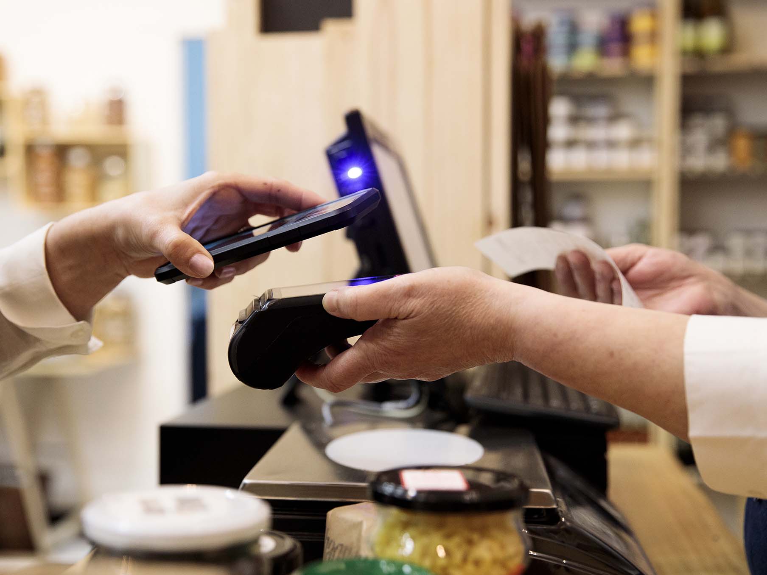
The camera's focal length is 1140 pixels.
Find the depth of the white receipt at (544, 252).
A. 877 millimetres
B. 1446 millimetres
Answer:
A.
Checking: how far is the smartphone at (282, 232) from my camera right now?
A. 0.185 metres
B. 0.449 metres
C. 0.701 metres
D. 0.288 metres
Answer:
C.
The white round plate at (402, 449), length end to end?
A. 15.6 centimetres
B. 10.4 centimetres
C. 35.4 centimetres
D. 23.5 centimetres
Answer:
B.
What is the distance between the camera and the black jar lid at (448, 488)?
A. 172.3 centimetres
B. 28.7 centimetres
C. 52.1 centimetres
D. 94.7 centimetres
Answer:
C.
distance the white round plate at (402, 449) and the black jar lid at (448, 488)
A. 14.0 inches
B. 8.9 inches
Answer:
B.
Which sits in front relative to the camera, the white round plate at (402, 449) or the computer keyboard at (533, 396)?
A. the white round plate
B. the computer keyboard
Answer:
A.
